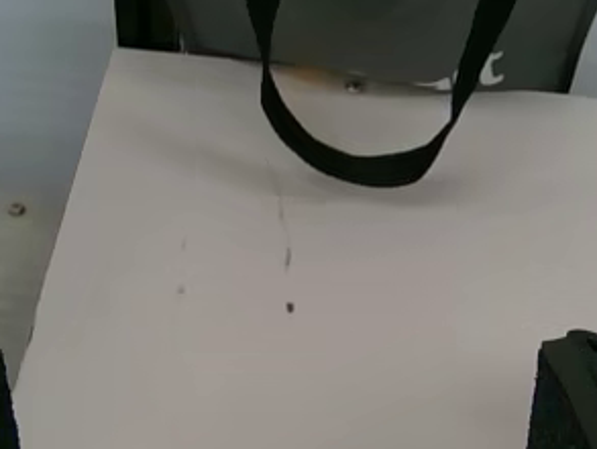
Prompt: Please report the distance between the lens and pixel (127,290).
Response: About 41.8 cm from the camera.

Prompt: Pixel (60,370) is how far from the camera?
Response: About 37.9 cm from the camera.

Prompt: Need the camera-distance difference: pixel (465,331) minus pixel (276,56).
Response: Something like -12.1 cm.

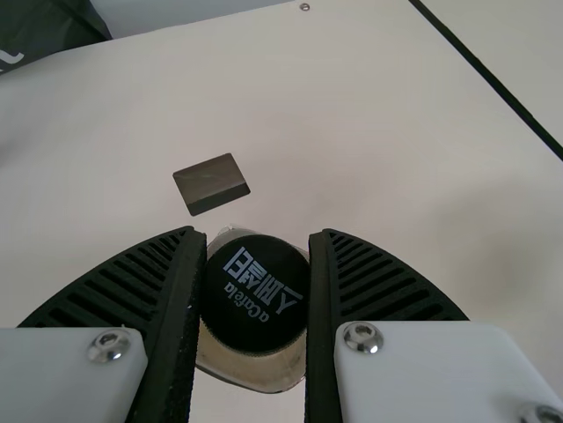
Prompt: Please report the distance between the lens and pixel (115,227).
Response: About 30.3 cm from the camera.

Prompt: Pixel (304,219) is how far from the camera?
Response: About 32.9 cm from the camera.

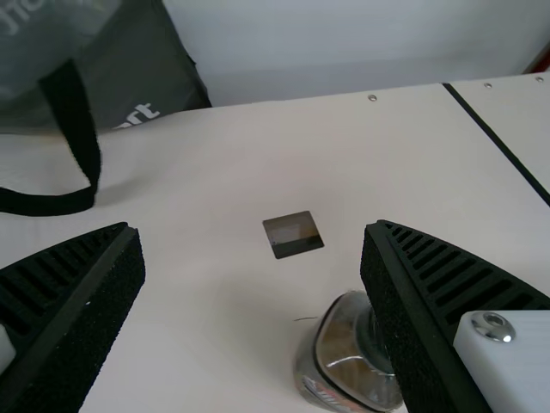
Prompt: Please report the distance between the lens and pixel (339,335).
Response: About 20.8 cm from the camera.

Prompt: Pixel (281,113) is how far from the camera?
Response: About 50.6 cm from the camera.

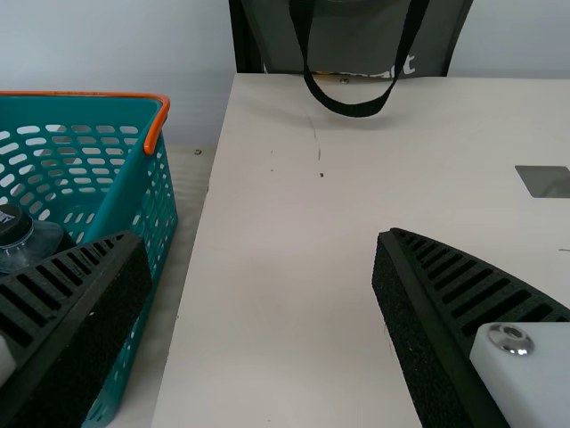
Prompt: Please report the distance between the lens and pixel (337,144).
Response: About 43.6 cm from the camera.

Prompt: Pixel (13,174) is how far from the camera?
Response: About 46.8 cm from the camera.

